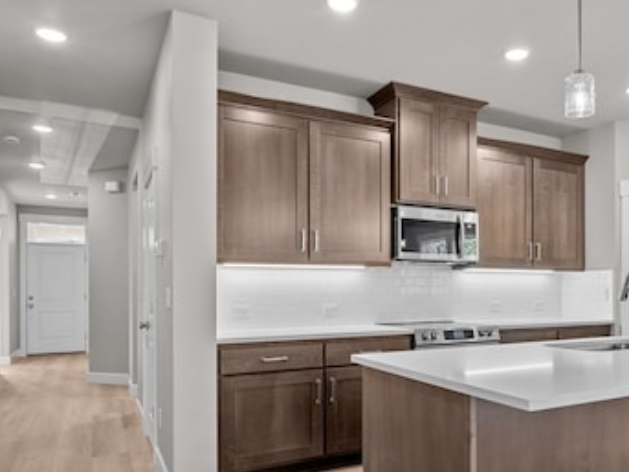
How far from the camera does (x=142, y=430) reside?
17.0ft

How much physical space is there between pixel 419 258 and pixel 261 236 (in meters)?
1.20

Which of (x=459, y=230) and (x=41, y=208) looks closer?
(x=459, y=230)

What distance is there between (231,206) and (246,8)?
1.16 m

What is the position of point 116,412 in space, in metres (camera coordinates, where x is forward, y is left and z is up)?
(5.95, 1.87, -1.72)

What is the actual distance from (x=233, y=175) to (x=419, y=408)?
231 centimetres

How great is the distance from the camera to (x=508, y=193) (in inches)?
193

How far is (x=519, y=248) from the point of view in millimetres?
4918

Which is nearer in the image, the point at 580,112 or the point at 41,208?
the point at 580,112

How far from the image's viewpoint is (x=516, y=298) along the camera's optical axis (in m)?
5.26

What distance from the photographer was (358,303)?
4.59 meters

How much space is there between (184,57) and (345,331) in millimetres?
1873

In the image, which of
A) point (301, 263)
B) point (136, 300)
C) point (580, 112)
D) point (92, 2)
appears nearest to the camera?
point (580, 112)

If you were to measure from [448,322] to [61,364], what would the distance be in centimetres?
722

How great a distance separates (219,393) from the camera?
3497 millimetres

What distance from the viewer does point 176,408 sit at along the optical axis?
330cm

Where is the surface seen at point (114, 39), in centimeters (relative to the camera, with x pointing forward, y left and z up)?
(389, 115, 115)

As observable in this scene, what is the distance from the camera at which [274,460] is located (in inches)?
141

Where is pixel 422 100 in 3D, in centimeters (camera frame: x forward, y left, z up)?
(444, -83, 102)

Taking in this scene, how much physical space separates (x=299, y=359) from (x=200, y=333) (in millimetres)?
661

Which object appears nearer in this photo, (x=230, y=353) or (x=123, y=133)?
(x=230, y=353)

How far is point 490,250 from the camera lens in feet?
15.7

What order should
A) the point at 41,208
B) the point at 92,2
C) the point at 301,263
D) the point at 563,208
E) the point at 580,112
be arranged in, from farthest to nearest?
the point at 41,208 → the point at 563,208 → the point at 301,263 → the point at 92,2 → the point at 580,112
